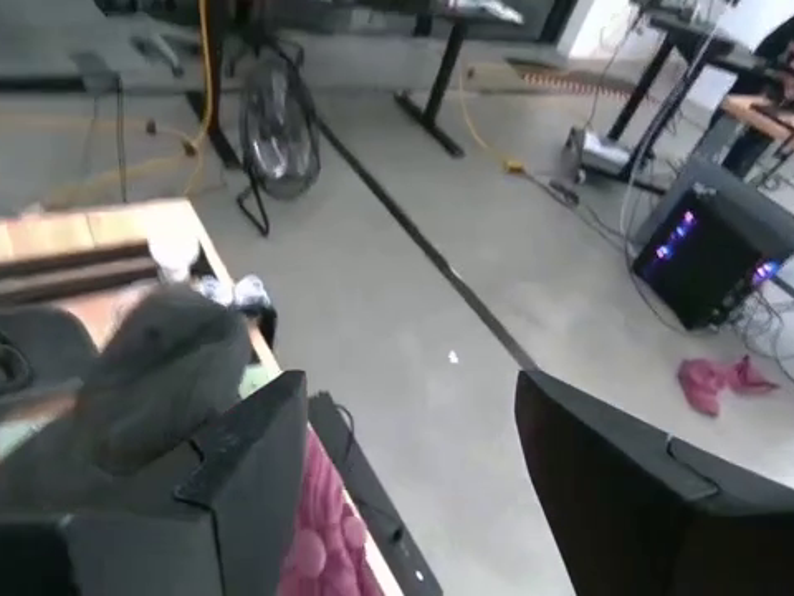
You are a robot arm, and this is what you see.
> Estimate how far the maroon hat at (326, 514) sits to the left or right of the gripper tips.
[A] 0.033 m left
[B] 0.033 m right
[A] 0.033 m left
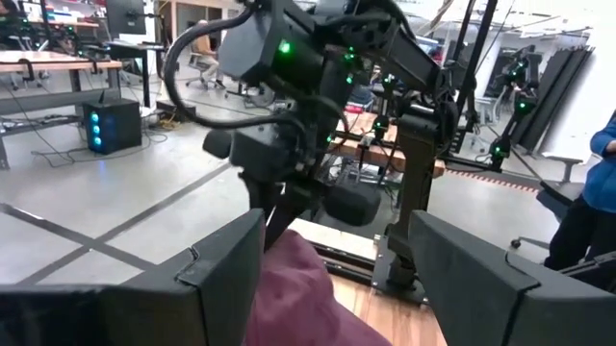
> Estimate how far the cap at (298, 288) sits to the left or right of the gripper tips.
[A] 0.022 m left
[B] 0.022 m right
[A] 0.022 m left
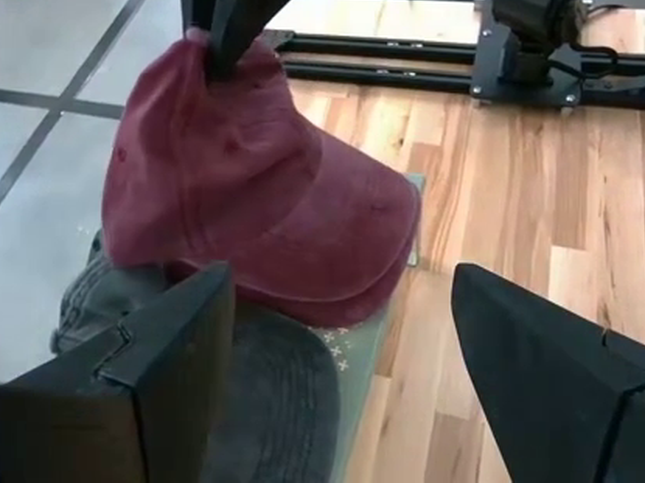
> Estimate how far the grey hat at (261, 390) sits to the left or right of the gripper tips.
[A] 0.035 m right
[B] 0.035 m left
[B] 0.035 m left
